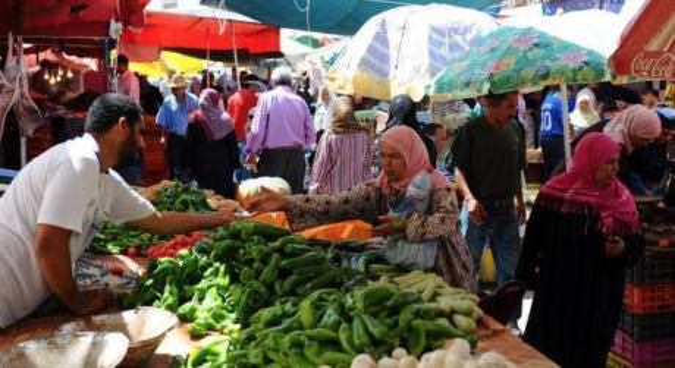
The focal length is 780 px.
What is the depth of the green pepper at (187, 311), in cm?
388.3
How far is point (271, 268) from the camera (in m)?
3.929
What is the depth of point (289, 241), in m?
4.273
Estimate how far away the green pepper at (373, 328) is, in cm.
292.8
